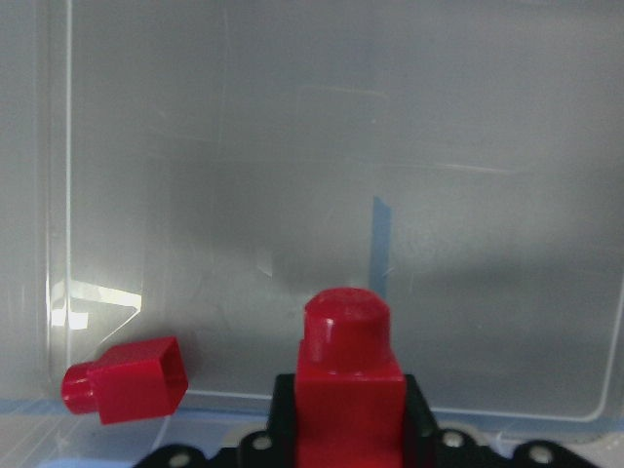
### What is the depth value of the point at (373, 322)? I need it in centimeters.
About 14 centimeters

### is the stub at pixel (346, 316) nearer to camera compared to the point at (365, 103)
Yes

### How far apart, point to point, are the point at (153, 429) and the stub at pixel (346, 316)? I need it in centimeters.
About 18 centimeters

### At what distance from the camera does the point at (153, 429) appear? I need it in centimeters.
About 25 centimeters

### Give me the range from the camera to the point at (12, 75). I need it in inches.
About 9 inches

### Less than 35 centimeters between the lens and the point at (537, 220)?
Yes

